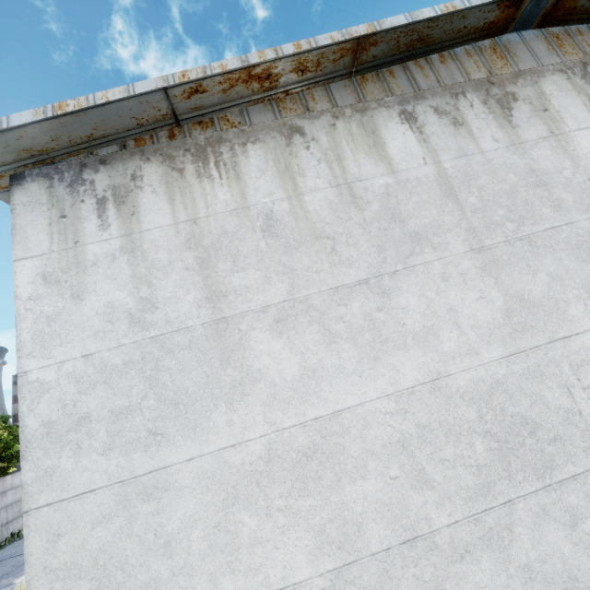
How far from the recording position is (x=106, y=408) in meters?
3.18

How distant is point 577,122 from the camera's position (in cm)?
454

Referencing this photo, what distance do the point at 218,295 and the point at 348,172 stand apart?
2.47 m

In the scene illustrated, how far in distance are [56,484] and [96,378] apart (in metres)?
1.04

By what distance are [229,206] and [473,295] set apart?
10.9ft

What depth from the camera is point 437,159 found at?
13.9ft

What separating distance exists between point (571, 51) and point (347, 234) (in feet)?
17.4

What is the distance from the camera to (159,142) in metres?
4.16

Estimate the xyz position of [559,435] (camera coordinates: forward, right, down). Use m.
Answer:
(3.27, 2.93, 1.56)

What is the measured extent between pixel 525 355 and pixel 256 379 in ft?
10.4

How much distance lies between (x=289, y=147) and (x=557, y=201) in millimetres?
3833

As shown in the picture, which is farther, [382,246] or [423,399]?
[382,246]

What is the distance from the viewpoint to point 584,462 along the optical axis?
3201 millimetres

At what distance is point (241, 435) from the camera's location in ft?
10.3

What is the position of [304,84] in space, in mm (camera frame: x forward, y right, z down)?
(4406, 145, -3146)

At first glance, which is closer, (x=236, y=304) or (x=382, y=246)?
(x=236, y=304)

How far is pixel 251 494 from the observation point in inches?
118

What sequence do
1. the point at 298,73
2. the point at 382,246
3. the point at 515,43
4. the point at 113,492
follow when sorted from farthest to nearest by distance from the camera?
the point at 515,43 > the point at 298,73 > the point at 382,246 > the point at 113,492

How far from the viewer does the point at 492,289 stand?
372cm

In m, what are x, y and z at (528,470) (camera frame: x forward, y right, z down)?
(3.16, 2.50, 1.88)

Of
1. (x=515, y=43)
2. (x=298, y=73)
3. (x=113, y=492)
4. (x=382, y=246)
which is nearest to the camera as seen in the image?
(x=113, y=492)

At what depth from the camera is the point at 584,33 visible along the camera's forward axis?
201 inches

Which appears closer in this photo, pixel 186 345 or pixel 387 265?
pixel 186 345
